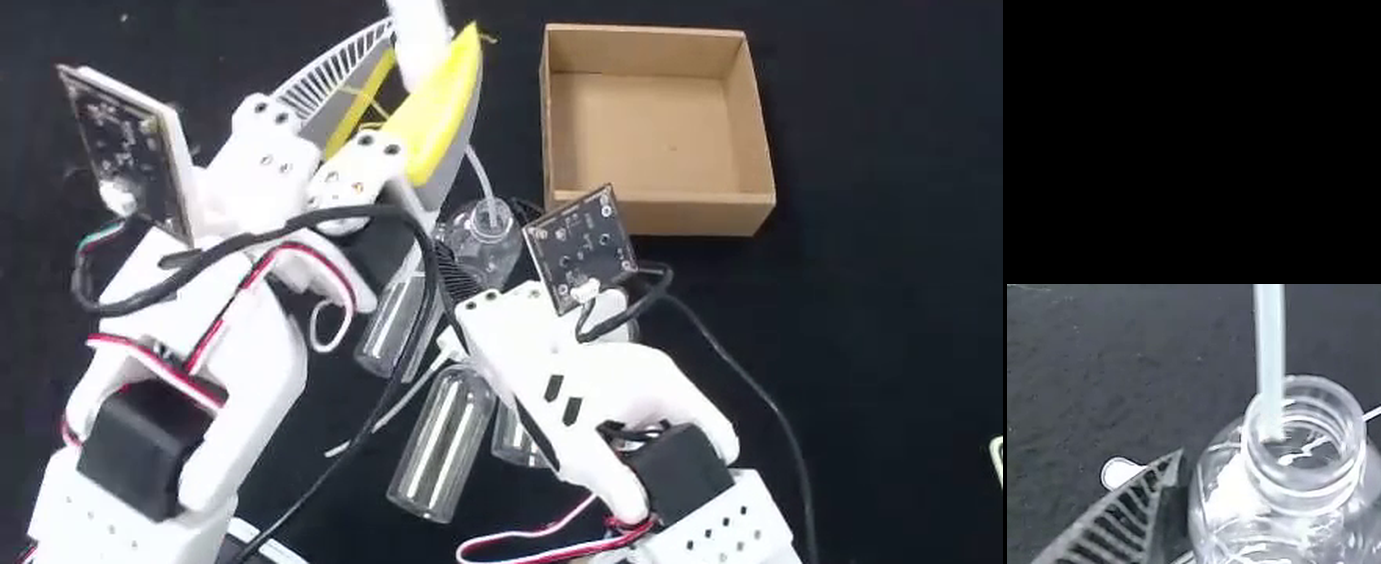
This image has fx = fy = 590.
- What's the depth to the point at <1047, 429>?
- about 337 millimetres
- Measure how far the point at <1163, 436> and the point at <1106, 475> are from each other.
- about 36 millimetres
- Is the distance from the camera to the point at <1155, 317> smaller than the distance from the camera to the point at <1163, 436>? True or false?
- false
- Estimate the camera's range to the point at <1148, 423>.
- about 332 millimetres
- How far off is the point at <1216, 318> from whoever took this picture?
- about 380 millimetres
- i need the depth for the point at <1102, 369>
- about 361 millimetres
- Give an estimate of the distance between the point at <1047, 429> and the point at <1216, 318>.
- about 125 millimetres
